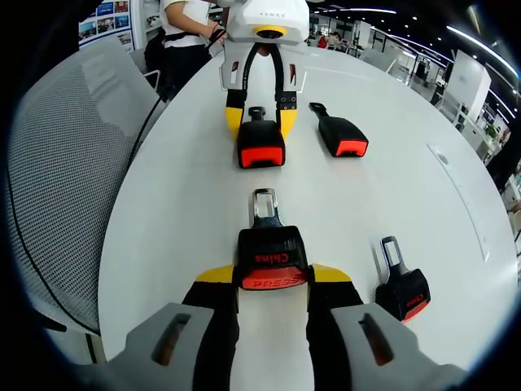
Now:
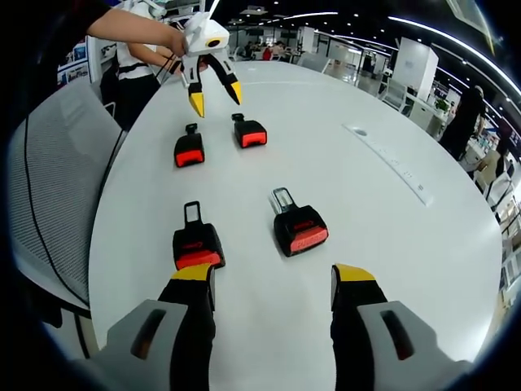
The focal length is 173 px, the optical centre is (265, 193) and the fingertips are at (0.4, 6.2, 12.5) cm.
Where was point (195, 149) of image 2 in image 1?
[271, 146]
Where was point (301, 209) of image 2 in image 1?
[412, 274]
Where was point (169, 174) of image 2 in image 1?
[228, 174]
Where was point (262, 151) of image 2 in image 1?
[359, 166]
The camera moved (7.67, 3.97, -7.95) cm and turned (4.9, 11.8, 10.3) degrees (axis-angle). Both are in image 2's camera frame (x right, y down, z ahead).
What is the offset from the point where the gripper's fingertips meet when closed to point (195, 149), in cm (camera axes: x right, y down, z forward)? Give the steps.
Same point in image 1: (271, 146)
Lens distortion: too large to triangulate
Depth by eye ≈ 25.3 cm
Right of the camera ≈ -11.1 cm
Down from the camera ≈ -7.0 cm
From the fingertips = (right, down, depth) - fingertips = (-11.1, -7.0, 25.3) - (0.4, 6.2, 12.5) = (-11.5, -13.2, 12.8) cm
Between the fingers? no
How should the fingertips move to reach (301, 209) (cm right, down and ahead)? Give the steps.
Same point in image 1: (412, 274)
Lens distortion: too large to triangulate
Depth by eye ≈ 18.9 cm
Right of the camera = (x - centre x) * depth / focal length = (301 - 265) * 18.9 / 173 = 3.9 cm
Down from the camera = (y - centre y) * depth / focal length = (209 - 193) * 18.9 / 173 = 1.7 cm
From the fingertips = (right, down, depth) - fingertips = (3.9, 1.7, 18.9) - (0.4, 6.2, 12.5) = (3.5, -4.5, 6.4) cm
Between the fingers? no
